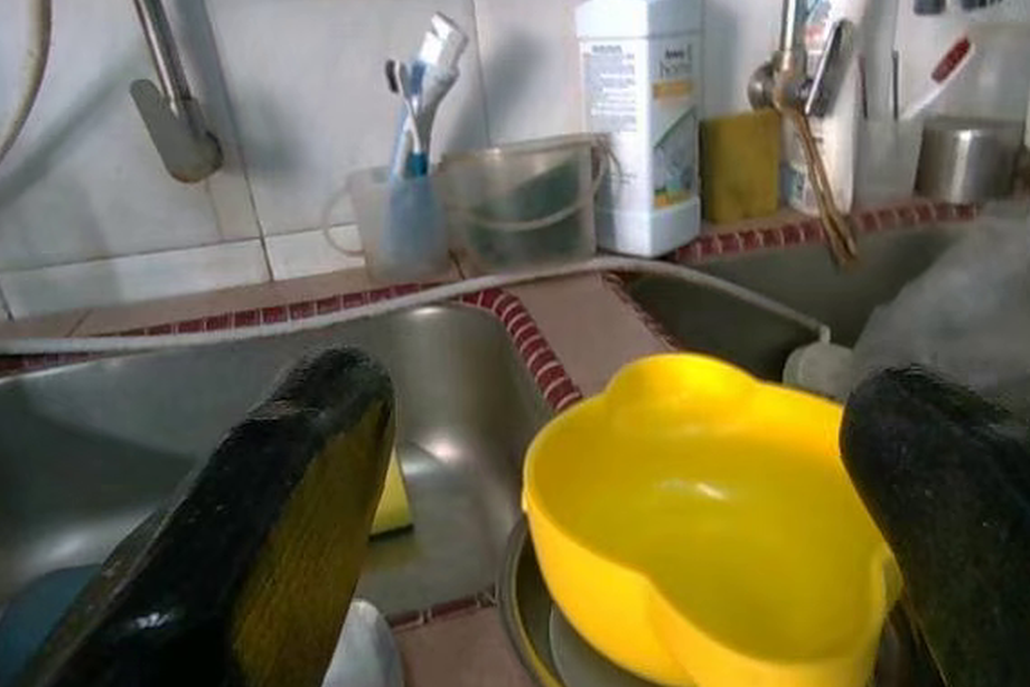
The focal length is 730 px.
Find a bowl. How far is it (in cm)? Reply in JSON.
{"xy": [718, 530], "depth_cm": 24.2}
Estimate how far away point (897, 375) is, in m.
0.095
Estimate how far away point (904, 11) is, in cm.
65.9
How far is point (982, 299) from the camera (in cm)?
58.6
